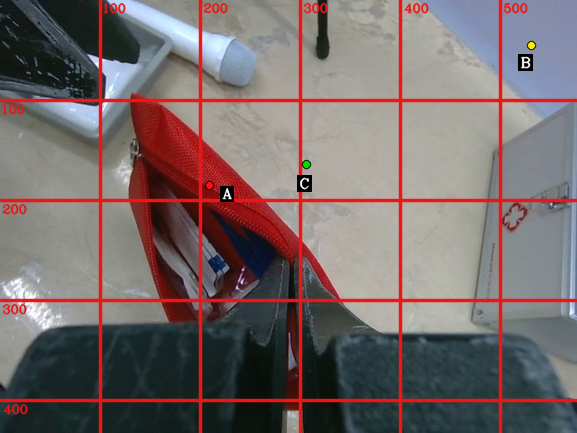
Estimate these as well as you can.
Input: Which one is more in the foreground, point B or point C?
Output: Point C
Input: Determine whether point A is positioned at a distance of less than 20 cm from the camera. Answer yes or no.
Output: Yes
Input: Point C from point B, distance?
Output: 40.9 cm
